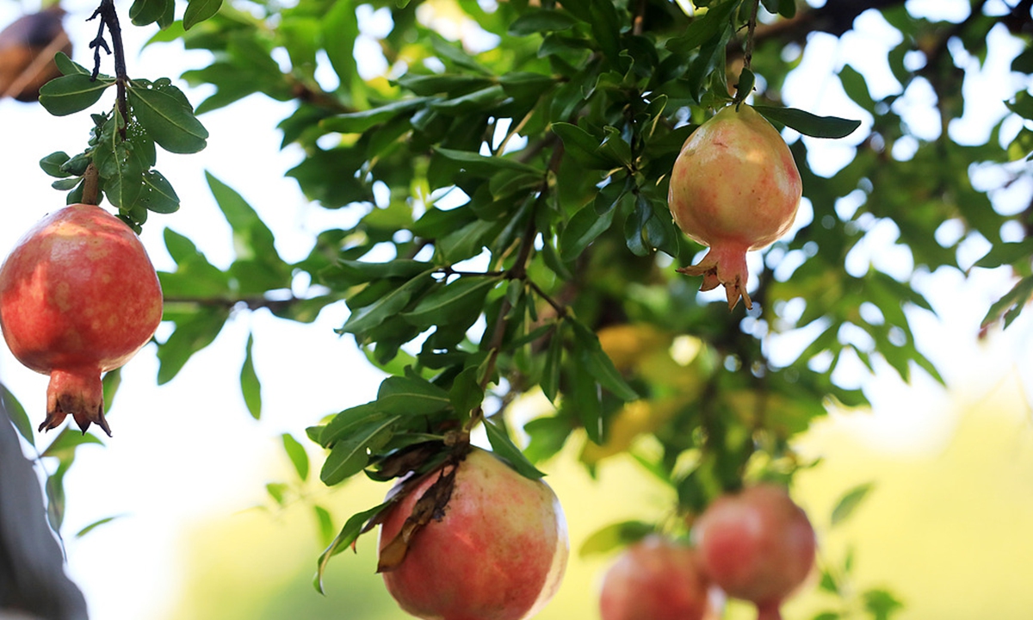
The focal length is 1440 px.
how long is the thing, the pomegranate fruit near (733, 195)
(in metres) -> About 0.103 m.
Hey, how wide's the pomegranate fruit near (733, 195) (metres)? -> About 0.065 m.
If I'm looking through this camera, how far away is the pomegranate fruit near (733, 195) (metres)? -> About 0.713 m.
